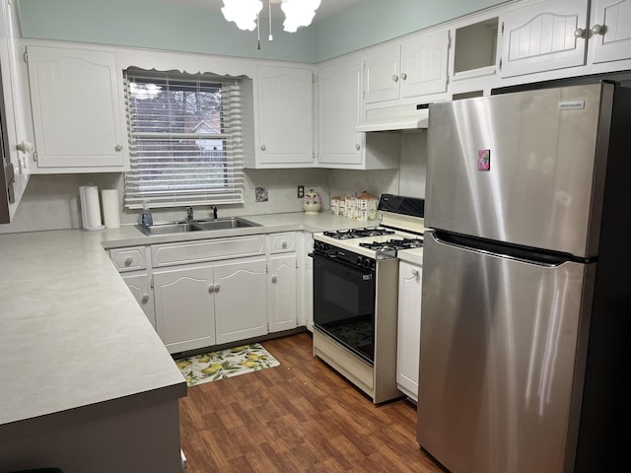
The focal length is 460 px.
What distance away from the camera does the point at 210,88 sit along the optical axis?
3795mm

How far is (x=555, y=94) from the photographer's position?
5.07ft

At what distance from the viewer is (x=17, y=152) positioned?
1357 millimetres

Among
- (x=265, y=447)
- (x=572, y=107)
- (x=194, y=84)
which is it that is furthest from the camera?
(x=194, y=84)

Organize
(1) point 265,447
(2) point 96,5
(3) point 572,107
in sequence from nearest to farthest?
(3) point 572,107 < (1) point 265,447 < (2) point 96,5

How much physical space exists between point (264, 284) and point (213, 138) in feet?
4.25

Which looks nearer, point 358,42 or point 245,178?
point 358,42

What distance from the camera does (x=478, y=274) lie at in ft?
6.13

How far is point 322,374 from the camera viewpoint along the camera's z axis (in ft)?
10.4

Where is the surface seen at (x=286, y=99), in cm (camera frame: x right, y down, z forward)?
(-24, -112, 377)

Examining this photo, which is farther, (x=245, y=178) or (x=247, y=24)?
(x=245, y=178)

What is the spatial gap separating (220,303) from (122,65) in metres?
1.79

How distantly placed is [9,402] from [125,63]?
2.72 meters

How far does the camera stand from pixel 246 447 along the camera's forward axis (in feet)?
7.85

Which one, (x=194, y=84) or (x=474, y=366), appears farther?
(x=194, y=84)

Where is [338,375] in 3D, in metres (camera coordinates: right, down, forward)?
(0.16, 0.94, 3.14)

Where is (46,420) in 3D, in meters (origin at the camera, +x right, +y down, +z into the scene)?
(-0.59, 0.40, 1.01)

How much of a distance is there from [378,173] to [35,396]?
297 centimetres

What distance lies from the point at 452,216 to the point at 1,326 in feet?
5.67

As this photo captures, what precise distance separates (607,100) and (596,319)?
0.73m

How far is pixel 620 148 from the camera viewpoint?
1.51m

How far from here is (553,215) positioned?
5.17ft

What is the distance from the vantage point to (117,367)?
48.6 inches
